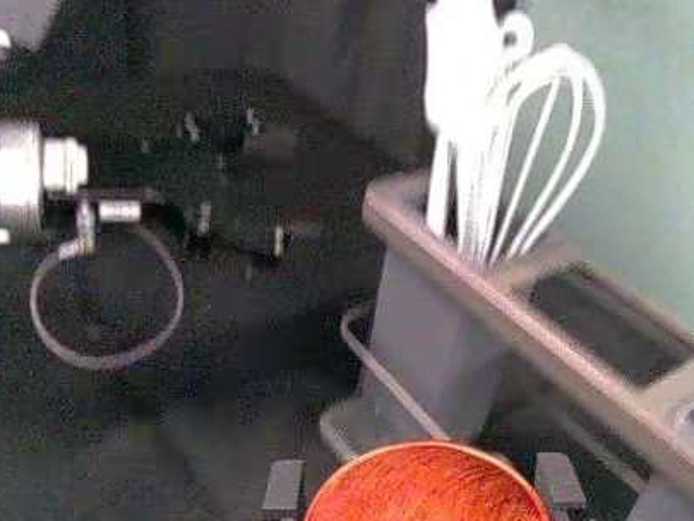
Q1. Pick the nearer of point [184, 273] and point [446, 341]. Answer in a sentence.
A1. The nearer one is point [446, 341].

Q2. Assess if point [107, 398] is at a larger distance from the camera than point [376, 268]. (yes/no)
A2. no

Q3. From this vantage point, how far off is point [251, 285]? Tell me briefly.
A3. 19.8 in.

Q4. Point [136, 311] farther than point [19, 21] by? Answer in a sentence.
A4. It's 7.8 in deeper.

